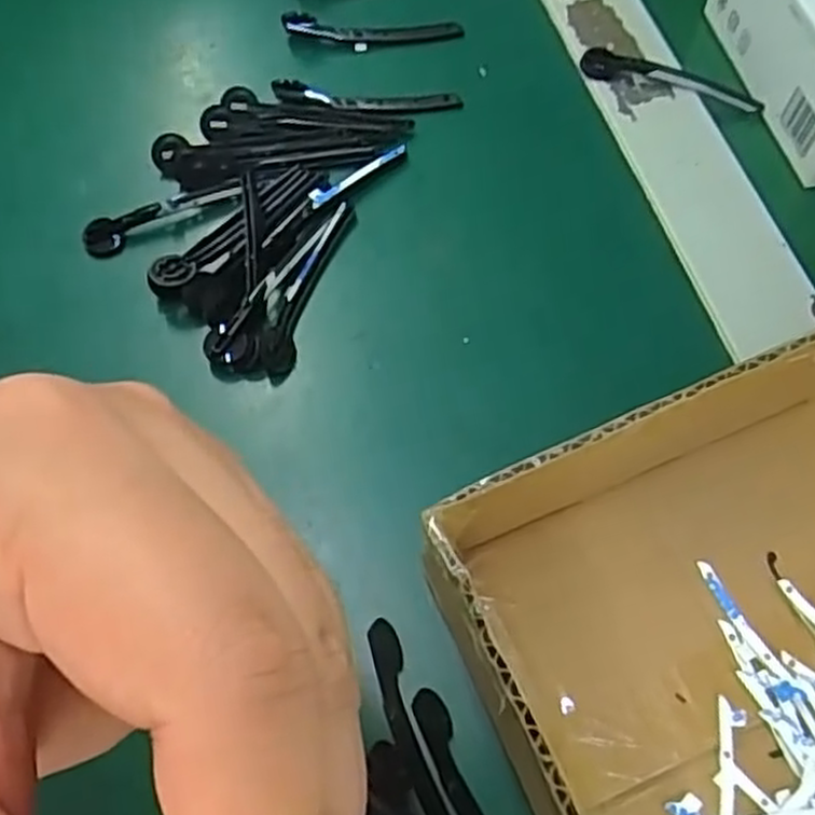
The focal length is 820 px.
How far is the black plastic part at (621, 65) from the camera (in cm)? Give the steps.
Opposite edges: (579, 64), (763, 104)
Physical size: about 7.5 cm
Apparent size = sqrt((763 - 579)^2 + (104 - 64)^2) = 188 px
Distance = focal length * physical size / apparent size = 820 * 7.5 / 188 = 32.7 cm
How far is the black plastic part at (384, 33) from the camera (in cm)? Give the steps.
Opposite edges: (282, 24), (463, 36)
Physical size: about 7.4 cm
Apparent size = sqrt((463 - 282)^2 + (36 - 24)^2) = 181 px
Distance = focal length * physical size / apparent size = 820 * 7.4 / 181 = 33.5 cm
